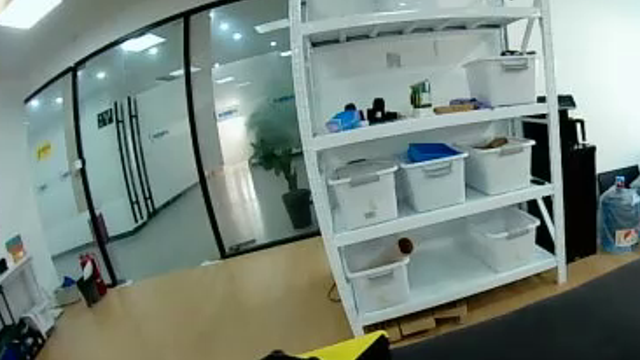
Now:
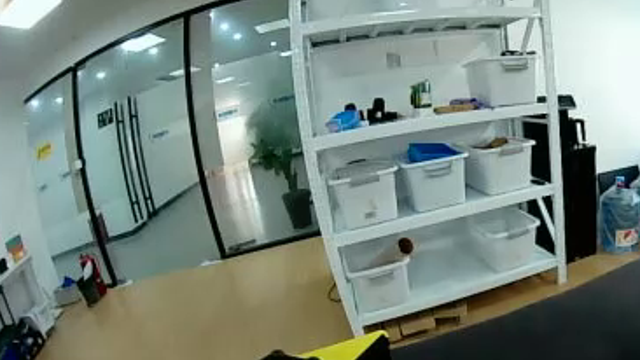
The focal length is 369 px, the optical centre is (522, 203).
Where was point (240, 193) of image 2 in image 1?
[240, 193]
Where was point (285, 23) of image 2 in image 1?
[285, 23]
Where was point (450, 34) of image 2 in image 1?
[450, 33]
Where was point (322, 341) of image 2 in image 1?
[322, 341]
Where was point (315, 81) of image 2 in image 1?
[315, 81]
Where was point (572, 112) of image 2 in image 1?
[572, 112]
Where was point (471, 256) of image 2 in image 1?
[471, 256]
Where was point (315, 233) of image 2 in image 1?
[315, 233]
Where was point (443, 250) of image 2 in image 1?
[443, 250]
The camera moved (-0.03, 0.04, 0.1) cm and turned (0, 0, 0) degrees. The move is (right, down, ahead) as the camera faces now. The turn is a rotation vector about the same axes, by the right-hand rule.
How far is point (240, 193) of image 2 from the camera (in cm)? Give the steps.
Match in image 1: (240, 193)
Lens distortion: too large to triangulate
Depth ≈ 254.1 cm
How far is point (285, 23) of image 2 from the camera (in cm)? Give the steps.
Match in image 1: (285, 23)
Lens distortion: too large to triangulate
Depth ≈ 232.7 cm
